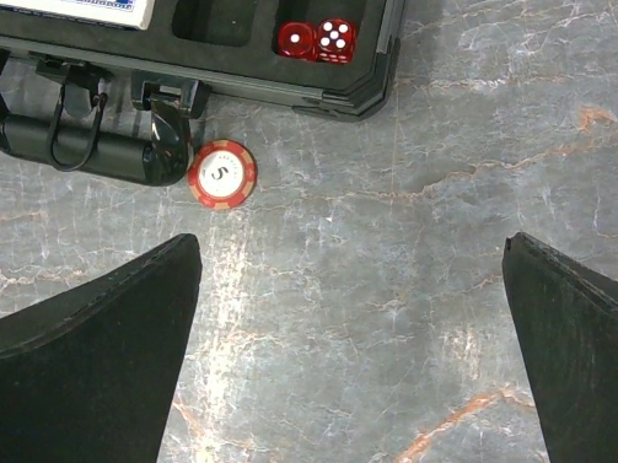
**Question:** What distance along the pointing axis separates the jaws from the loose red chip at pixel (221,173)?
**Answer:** About 11.4 cm.

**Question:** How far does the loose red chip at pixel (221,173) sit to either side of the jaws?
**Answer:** For the loose red chip at pixel (221,173): 7.5 cm left.

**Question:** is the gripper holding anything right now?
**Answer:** no, it's empty

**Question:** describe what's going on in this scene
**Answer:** a black case with a handle sits at the top left on a grey, marble-look surface, with two red dice and part of a white and blue item inside it. a red poker chip marked with a 5 lies just outside the case. two dark gripper fingers come in from the lower left and right, with nothing between them but the bare surface.

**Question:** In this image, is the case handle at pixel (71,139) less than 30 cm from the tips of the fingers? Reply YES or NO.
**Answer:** YES

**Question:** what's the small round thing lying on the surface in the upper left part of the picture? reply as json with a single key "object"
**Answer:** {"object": "poker chip"}

